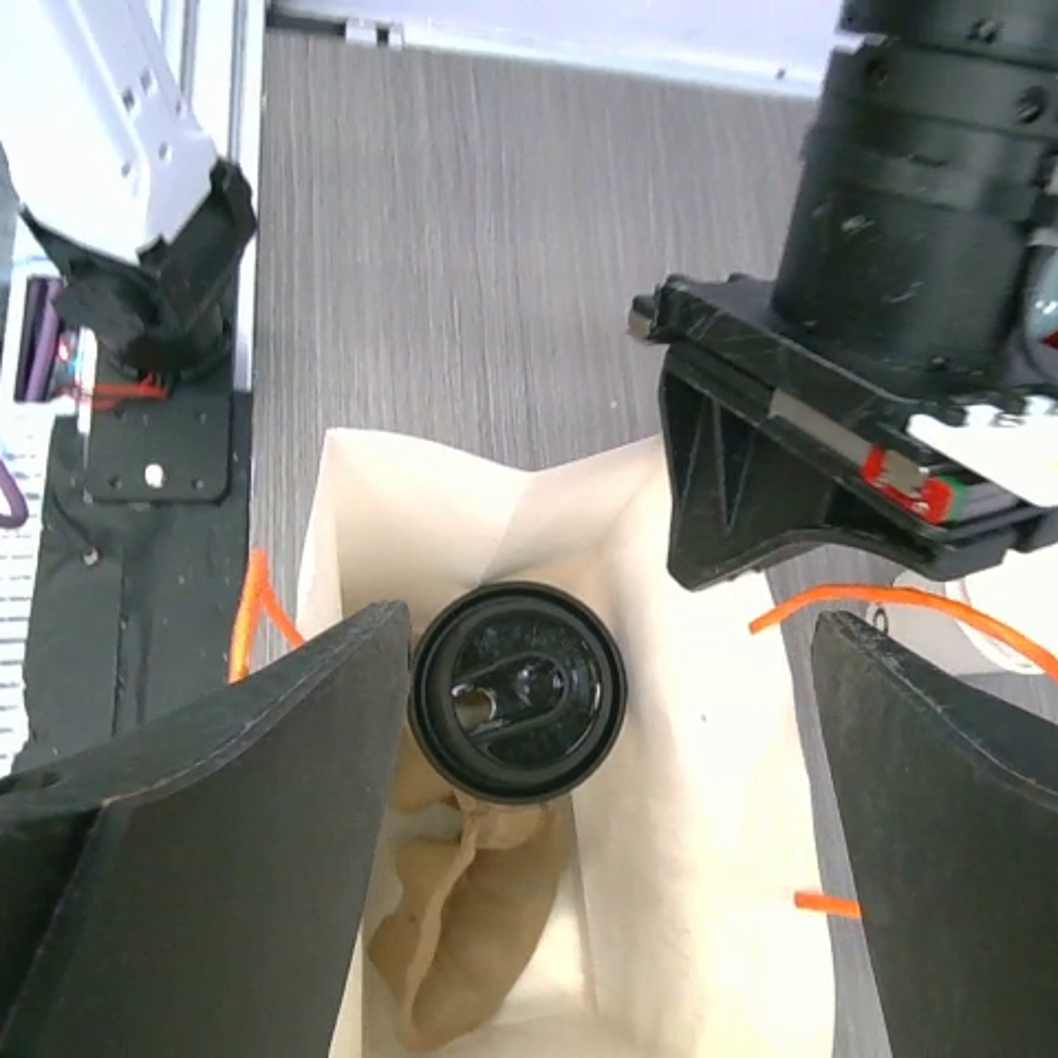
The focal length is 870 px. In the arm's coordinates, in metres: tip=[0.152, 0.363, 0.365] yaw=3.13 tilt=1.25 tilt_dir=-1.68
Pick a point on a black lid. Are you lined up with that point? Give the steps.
Black lid: at (516, 688)
Where the gripper would land if it went straight down: (474, 751)
Gap right in the image ≈ 0.015 m
Gap up in the image ≈ 0.023 m
Image right, in the arm's axes = (cos(yaw), sin(yaw)) = (cos(3.13), sin(3.13)) = (-1.000, 0.012)
Image up, in the arm's axes = (-sin(yaw), cos(yaw)) = (-0.012, -1.000)
Move = gap right * image right + gap up * image up = 0.015 * (-1.000, 0.012) + 0.023 * (-0.012, -1.000) = (-0.015, -0.023) m
New position = tip + move = (0.152, 0.363) + (-0.015, -0.023) = (0.137, 0.340) m
Distance to move = sqrt((-0.015)^2 + (-0.023)^2) = 0.027 m
Lined up (within 0.02 m)? 0.027 >= 0.02, so no
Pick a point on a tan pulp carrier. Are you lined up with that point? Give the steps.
Tan pulp carrier: at (466, 913)
Where the gripper would land if it went straight down: (474, 751)
Gap right in the image ≈ 0.015 m
Gap up in the image ≈ -0.065 m
Image right, in the arm's axes = (cos(yaw), sin(yaw)) = (cos(3.13), sin(3.13)) = (-1.000, 0.012)
Image up, in the arm's axes = (-sin(yaw), cos(yaw)) = (-0.012, -1.000)
Move = gap right * image right + gap up * image up = 0.015 * (-1.000, 0.012) + (-0.065) * (-0.012, -1.000) = (-0.014, 0.065) m
New position = tip + move = (0.152, 0.363) + (-0.014, 0.065) = (0.138, 0.428) m
Distance to move = sqrt((-0.014)^2 + 0.065^2) = 0.066 m
Lined up (within 0.02 m)? 0.066 >= 0.02, so no
